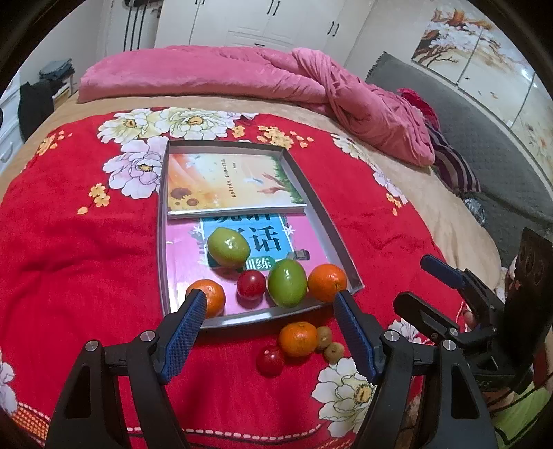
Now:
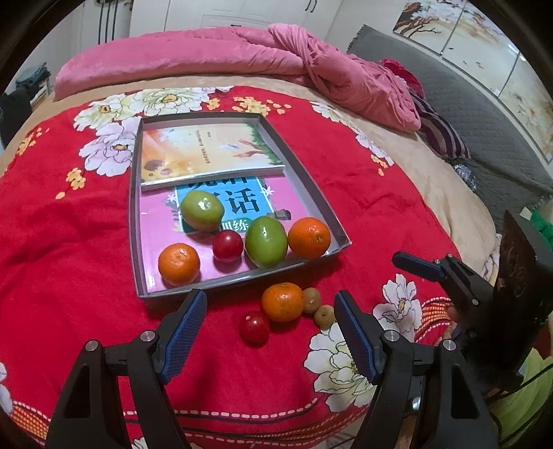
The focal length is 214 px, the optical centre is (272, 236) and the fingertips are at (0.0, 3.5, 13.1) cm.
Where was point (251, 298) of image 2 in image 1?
[270, 335]
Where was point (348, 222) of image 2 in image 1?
[361, 264]
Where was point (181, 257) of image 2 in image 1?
[209, 294]
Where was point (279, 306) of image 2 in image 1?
[295, 343]
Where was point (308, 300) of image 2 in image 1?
[321, 338]
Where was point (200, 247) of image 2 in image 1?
[225, 283]
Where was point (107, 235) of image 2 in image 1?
[131, 259]
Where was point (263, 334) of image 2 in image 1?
[278, 366]
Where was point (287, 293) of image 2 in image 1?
[303, 332]
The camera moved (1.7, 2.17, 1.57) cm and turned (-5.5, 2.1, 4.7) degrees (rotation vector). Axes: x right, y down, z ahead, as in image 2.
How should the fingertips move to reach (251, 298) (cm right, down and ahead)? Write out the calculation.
Match in image 1: (270, 335)
Lens distortion: too large to triangulate
Estimated depth ≈ 20.1 cm
Right of the camera ≈ -2.0 cm
Down from the camera ≈ 6.1 cm
Offset = (right, down, depth) - fingertips = (-2.0, 6.1, 20.1) - (0.0, 3.5, 13.1) = (-2.0, 2.6, 7.0) cm
Would closing now pinch that exact spot? no
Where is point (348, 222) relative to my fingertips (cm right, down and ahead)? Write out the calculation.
Match in image 1: (361, 264)
Lens distortion: too large to triangulate
Estimated depth ≈ 29.8 cm
Right of the camera ≈ 11.1 cm
Down from the camera ≈ -2.0 cm
Offset = (right, down, depth) - fingertips = (11.1, -2.0, 29.8) - (0.0, 3.5, 13.1) = (11.1, -5.5, 16.7) cm
Would closing now pinch that exact spot? no
